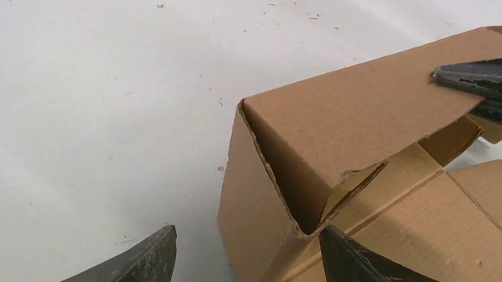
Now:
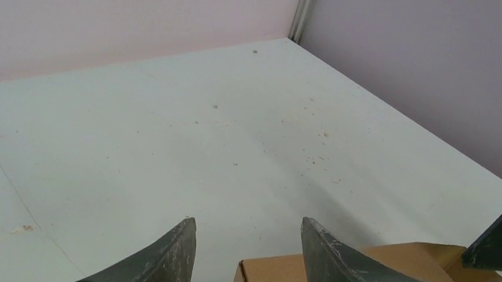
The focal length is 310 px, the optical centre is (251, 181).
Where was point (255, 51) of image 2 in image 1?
out of view
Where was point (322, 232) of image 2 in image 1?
on the gripper
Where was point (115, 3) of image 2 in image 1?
out of view
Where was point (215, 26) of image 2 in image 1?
out of view
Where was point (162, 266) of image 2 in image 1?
on the gripper
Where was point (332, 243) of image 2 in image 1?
on the gripper
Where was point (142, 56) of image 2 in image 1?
out of view
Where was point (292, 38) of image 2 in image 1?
out of view
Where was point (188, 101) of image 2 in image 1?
out of view
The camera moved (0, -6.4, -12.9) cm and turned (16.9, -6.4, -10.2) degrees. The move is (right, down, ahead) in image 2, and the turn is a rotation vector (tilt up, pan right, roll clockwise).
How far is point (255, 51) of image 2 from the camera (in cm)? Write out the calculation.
Match in image 1: out of view, so can't triangulate
Depth by eye: about 72.1 cm
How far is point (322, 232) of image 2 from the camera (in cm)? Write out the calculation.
Match in image 1: it moves with the camera, so can't triangulate
Depth by eye: about 11.7 cm
